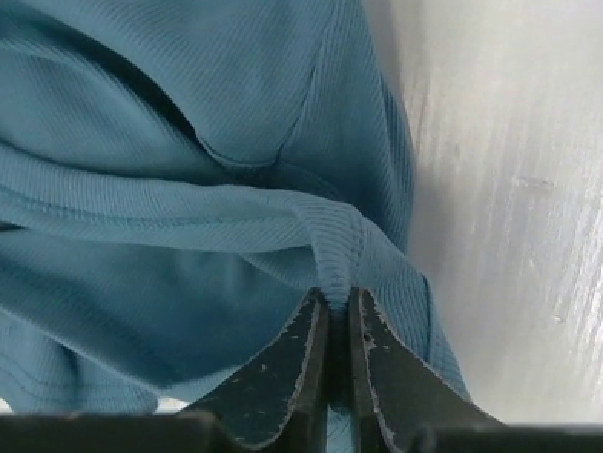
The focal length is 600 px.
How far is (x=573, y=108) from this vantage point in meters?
0.186

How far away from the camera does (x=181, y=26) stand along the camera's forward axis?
0.603ft

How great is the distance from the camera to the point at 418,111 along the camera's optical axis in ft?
0.666

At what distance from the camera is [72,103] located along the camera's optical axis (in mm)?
201

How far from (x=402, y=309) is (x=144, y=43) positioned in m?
0.108

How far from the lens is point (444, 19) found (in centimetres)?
19.5

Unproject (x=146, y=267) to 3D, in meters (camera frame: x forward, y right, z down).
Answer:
(0.212, -0.053, 0.014)

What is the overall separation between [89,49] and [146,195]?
0.051m

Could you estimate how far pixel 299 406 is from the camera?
0.262 ft

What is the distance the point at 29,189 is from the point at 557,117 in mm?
175

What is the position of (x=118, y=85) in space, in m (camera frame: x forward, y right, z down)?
(0.193, -0.057, -0.044)

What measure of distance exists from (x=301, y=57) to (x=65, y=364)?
149mm

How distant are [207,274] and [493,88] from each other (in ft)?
0.373

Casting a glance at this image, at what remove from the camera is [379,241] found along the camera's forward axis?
0.164 m

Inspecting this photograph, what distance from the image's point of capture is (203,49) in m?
0.181

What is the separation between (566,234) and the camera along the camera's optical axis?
19.2 cm

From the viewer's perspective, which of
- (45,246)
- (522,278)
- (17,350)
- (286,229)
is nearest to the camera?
(286,229)

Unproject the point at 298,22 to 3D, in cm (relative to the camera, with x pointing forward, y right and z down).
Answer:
(18.4, -0.1, -6.3)

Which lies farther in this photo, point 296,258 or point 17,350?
point 17,350

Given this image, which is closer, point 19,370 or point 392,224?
point 392,224

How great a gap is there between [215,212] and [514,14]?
11.4 cm

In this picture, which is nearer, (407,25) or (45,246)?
(407,25)

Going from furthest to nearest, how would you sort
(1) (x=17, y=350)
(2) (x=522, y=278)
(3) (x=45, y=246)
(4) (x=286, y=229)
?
(1) (x=17, y=350) > (3) (x=45, y=246) > (2) (x=522, y=278) > (4) (x=286, y=229)
